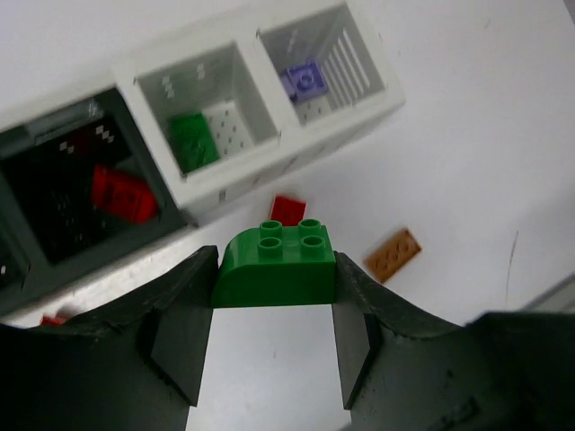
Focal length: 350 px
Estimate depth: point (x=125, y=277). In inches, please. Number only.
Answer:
13.7
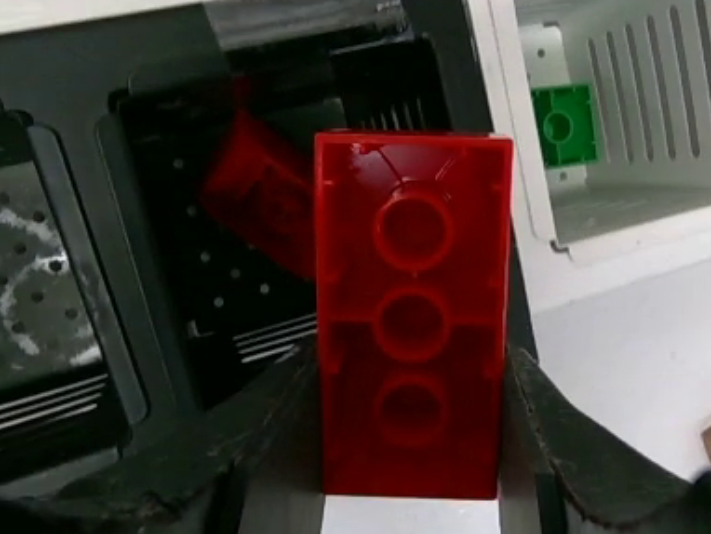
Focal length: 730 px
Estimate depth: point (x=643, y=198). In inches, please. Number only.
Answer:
9.4
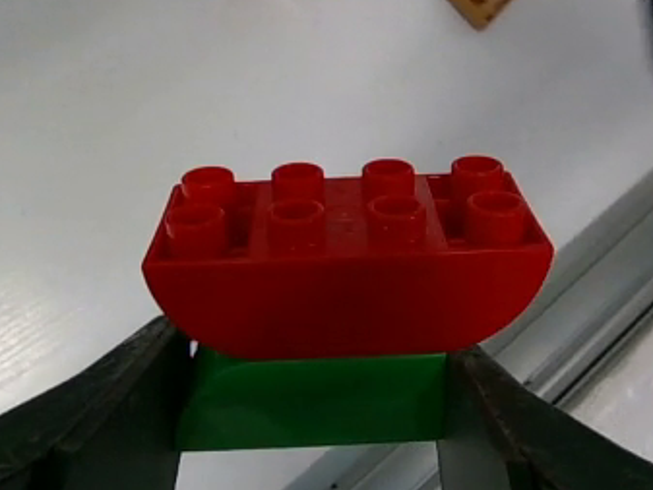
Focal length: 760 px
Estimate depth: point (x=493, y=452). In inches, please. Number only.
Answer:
3.5
